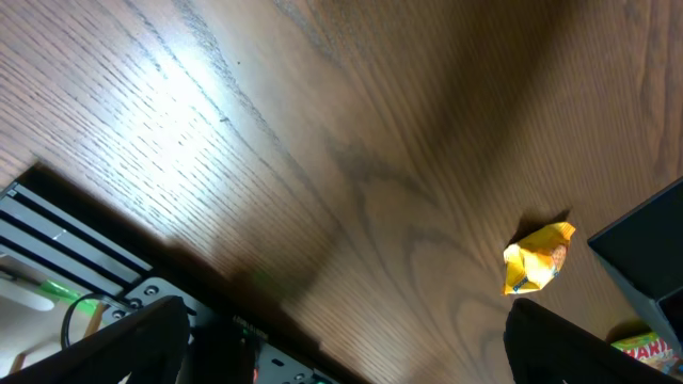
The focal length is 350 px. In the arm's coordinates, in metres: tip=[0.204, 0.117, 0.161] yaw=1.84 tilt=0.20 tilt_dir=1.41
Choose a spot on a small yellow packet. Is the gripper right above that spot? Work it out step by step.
Small yellow packet: at (539, 256)
Where the gripper would land: (298, 115)
Offset right in the image: about 0.216 m
Offset up in the image: about -0.136 m
Image right, in the arm's axes = (cos(yaw), sin(yaw)) = (cos(1.84), sin(1.84)) = (-0.266, 0.964)
Image up, in the arm's axes = (-sin(yaw), cos(yaw)) = (-0.964, -0.266)
Move = offset right * image right + offset up * image up = 0.216 * (-0.266, 0.964) + (-0.136) * (-0.964, -0.266) = (0.074, 0.244) m
New position = tip + move = (0.204, 0.117) + (0.074, 0.244) = (0.278, 0.361) m
Length of the move = sqrt(0.074^2 + 0.244^2) = 0.255 m
Lined up (within 0.02 m)? 0.255 >= 0.02, so no
